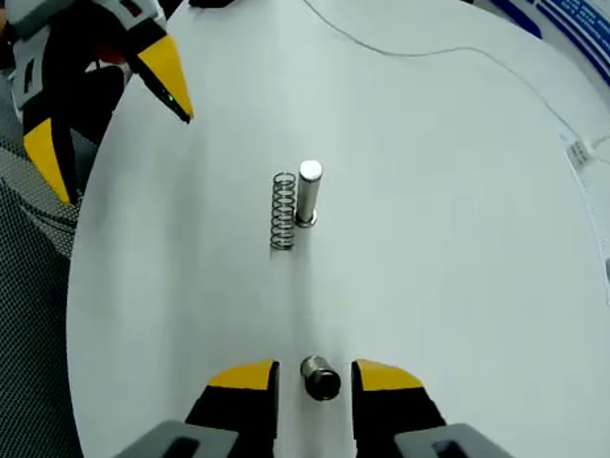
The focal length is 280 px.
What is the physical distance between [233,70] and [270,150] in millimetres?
119

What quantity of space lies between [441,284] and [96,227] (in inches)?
10.54

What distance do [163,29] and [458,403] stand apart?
29.5cm

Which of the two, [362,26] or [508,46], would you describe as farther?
[508,46]

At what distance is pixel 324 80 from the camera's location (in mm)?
245

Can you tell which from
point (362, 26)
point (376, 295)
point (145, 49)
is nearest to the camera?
point (145, 49)

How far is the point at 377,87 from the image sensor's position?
247 millimetres

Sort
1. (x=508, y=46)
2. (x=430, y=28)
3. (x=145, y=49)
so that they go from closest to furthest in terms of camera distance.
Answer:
(x=145, y=49), (x=430, y=28), (x=508, y=46)

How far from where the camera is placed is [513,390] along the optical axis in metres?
0.15

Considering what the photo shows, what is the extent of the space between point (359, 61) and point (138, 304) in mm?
311

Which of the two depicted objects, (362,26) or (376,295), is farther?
(362,26)

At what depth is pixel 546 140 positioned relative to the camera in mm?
254

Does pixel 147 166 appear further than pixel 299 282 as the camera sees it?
Yes

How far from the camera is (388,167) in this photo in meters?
0.21

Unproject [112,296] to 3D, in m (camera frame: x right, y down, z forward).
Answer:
(-0.139, 0.048, 0.160)

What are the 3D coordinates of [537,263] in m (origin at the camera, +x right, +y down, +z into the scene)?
(0.212, 0.032, 0.188)

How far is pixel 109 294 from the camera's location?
16.1 cm

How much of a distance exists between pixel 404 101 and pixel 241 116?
0.16 meters

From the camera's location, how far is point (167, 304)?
162 mm

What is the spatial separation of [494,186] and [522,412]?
0.685 ft

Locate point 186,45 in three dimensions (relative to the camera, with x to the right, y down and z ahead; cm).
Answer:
(-15.1, -22.8, 26.8)

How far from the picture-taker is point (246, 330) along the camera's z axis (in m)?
0.16

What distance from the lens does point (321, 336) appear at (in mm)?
162
